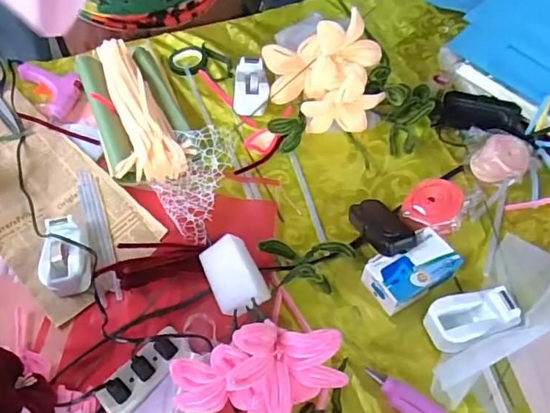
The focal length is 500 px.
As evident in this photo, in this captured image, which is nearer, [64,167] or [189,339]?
[189,339]

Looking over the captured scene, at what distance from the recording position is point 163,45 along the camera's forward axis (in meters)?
0.871

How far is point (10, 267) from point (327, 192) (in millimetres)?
447

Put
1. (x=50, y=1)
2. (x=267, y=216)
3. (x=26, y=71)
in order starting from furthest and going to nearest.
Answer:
(x=26, y=71), (x=267, y=216), (x=50, y=1)

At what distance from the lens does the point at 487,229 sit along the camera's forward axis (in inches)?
27.07

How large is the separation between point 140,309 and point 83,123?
33.9 centimetres

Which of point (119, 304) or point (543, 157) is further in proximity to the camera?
point (543, 157)

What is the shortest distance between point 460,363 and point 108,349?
0.406 metres

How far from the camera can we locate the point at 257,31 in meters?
0.915

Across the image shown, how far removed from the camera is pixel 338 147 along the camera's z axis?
2.550 feet

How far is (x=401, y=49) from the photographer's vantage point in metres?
0.891

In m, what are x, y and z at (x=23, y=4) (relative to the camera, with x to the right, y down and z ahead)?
(-0.295, -0.236, 0.565)

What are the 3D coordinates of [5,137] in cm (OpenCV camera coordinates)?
(-40.8, -10.5, 72.9)

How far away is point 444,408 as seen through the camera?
1.861 ft

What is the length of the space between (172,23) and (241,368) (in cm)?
66.7

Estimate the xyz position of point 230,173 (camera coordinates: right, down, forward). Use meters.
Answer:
(-0.066, -0.048, 0.732)

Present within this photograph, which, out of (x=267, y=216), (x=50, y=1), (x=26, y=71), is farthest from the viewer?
(x=26, y=71)

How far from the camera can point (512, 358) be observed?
587mm

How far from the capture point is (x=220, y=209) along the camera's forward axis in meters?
0.692

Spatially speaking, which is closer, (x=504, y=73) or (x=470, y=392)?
(x=470, y=392)

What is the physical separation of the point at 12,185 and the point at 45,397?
1.116 feet

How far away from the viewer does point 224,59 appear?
86.8 cm

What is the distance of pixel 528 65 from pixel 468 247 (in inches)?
13.53
